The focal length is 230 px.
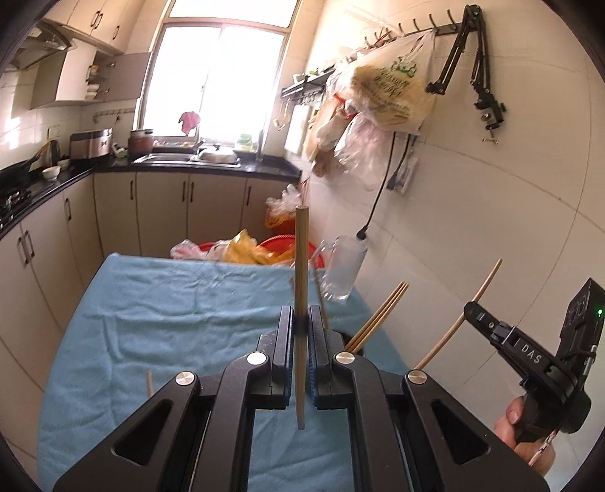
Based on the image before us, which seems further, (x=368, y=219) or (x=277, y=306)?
(x=368, y=219)

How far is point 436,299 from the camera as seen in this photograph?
49.7 centimetres

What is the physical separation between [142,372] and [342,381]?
37.5cm

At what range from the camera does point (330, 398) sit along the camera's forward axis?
0.063 metres

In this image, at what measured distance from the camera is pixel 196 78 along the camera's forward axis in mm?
1390

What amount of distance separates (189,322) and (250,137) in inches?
68.93

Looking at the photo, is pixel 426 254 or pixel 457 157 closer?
pixel 457 157

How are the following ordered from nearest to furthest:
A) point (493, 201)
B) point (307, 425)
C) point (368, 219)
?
point (307, 425), point (493, 201), point (368, 219)

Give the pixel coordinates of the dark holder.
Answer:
(358, 349)

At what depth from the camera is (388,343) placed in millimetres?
482

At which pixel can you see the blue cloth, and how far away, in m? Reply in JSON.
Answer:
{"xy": [170, 303], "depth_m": 0.430}

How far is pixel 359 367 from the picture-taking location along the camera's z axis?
0.230 feet

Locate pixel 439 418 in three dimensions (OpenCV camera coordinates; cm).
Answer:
(4.1, 4.9, 4.6)

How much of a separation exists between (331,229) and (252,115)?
1.344m

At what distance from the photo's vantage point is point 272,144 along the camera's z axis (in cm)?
176.7

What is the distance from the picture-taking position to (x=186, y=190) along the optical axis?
1297 millimetres

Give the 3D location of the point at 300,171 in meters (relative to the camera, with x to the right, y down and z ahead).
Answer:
(0.001, -0.522, 1.451)

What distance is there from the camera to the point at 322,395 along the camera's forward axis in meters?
0.062

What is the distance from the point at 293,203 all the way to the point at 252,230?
1.403 feet
